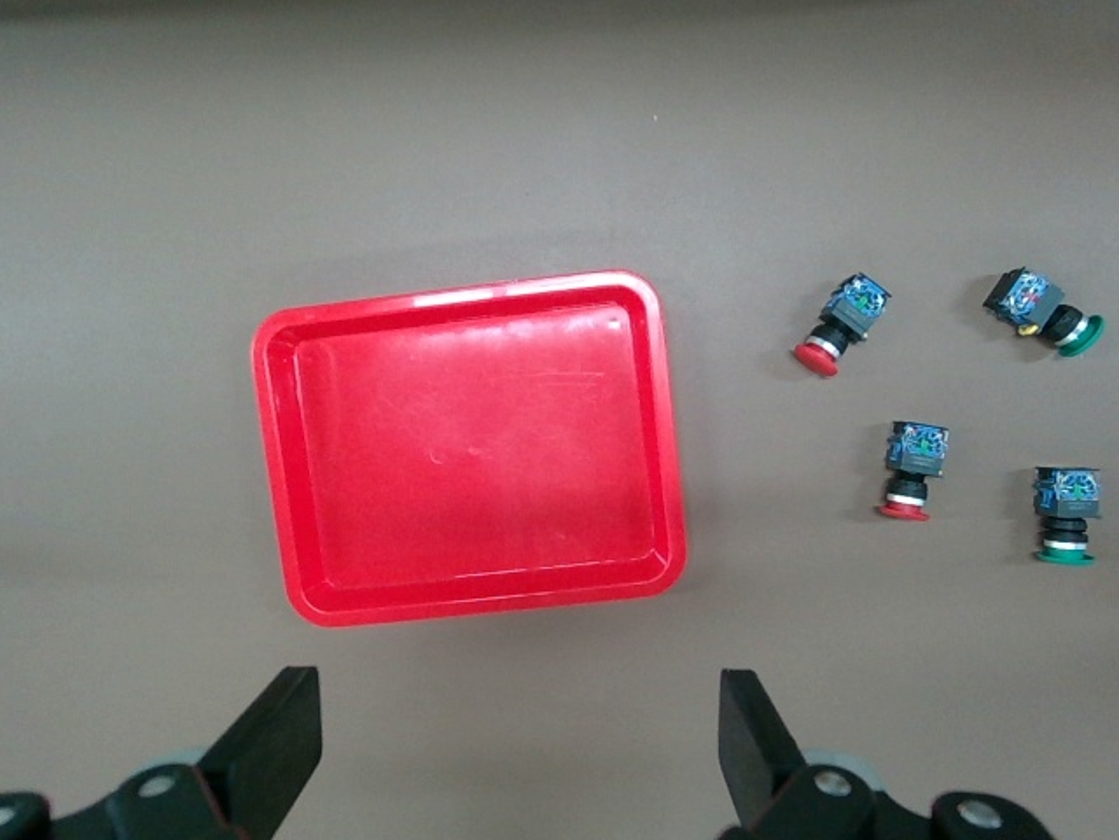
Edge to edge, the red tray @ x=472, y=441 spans 330 millimetres.
